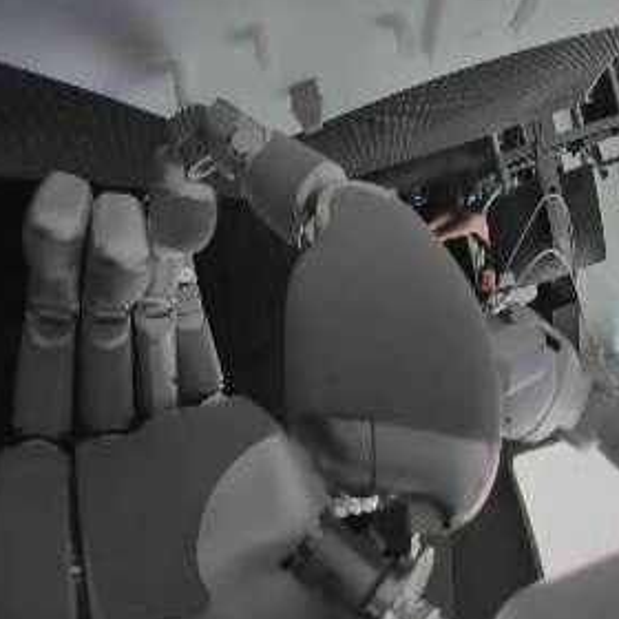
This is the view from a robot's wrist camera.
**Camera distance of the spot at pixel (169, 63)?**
About 10.3 centimetres.

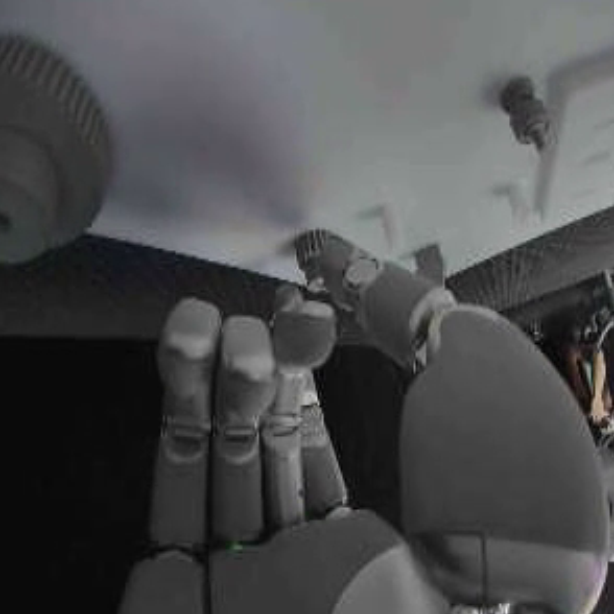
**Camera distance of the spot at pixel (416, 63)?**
About 6.8 centimetres.

